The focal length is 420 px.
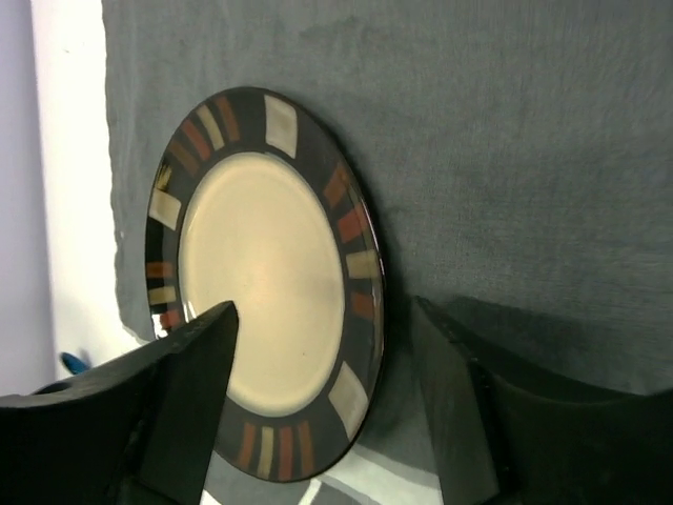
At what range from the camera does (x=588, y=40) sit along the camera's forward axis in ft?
0.417

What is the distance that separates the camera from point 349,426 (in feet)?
0.628

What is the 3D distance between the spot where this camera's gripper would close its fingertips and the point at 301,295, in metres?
0.075

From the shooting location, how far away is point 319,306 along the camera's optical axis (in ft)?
0.703

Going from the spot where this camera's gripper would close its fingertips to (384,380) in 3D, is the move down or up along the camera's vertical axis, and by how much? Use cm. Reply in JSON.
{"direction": "down", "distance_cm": 3.9}

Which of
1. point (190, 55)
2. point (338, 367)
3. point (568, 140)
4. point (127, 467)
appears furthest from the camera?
point (190, 55)

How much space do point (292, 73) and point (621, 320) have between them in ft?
0.591

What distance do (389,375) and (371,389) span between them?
1.4 centimetres

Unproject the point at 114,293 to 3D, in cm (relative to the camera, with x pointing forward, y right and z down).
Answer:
(43.3, -23.6, 3.9)

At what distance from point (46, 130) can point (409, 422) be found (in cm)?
61.3

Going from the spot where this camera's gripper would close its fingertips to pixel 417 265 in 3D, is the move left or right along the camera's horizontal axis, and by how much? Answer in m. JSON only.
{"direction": "right", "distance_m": 0.039}

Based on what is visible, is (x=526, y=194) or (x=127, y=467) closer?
(x=127, y=467)

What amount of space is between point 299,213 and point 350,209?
4.2 cm

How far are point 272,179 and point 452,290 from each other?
11.8 cm

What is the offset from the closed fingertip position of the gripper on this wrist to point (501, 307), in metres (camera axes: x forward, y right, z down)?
(0.004, 0.065, 0.000)

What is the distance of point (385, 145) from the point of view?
0.179 m

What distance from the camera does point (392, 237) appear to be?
181 millimetres

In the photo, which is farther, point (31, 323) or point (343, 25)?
point (31, 323)

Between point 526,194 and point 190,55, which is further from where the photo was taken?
point 190,55

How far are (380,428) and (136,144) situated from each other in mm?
304

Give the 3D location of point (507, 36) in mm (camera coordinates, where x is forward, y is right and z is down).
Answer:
(142, 58, -76)

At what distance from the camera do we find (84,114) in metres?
0.452

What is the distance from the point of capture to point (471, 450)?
0.086 m

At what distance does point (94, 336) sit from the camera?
0.487 m

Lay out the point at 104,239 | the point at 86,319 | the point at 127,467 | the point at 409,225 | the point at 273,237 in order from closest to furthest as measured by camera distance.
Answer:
the point at 127,467, the point at 409,225, the point at 273,237, the point at 104,239, the point at 86,319

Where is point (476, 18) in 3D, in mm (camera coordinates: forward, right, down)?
(148, 50, -85)

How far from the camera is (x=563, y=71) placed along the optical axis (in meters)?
0.132
